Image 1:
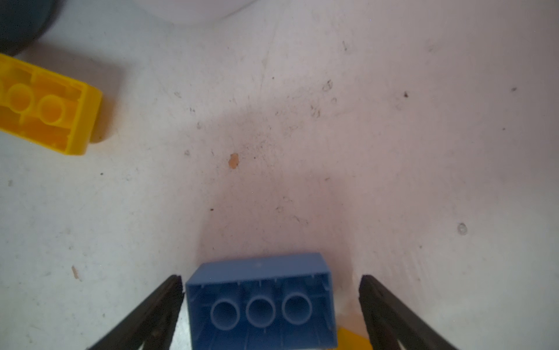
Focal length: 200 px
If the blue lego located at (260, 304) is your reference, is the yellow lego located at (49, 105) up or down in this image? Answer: up
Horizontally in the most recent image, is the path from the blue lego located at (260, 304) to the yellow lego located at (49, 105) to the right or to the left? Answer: left
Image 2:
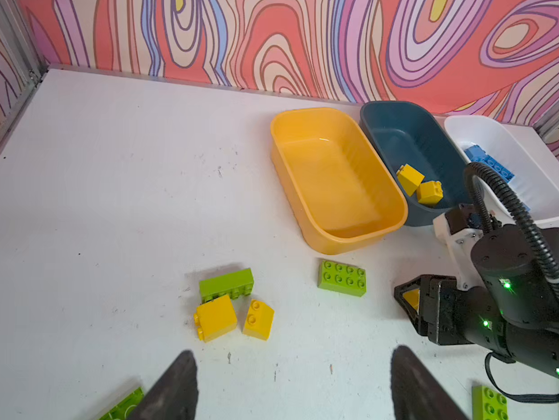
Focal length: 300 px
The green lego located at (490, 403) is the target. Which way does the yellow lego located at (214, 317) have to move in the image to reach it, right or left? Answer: right
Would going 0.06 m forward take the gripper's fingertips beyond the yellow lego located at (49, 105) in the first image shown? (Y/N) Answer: Y
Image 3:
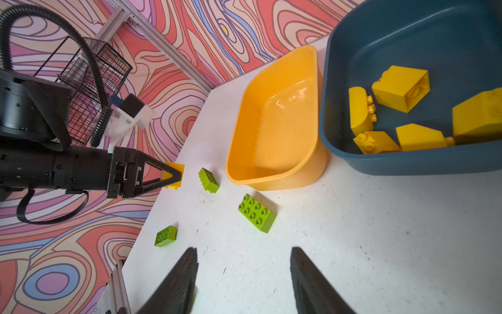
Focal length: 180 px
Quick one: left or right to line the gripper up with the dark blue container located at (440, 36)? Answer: right
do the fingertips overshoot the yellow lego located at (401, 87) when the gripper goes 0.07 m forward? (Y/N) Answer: N
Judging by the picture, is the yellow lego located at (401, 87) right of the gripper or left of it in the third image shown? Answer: right
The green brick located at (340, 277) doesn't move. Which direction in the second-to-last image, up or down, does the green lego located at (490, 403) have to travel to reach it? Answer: up
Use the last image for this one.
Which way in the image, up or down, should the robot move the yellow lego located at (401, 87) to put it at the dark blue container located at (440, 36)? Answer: up
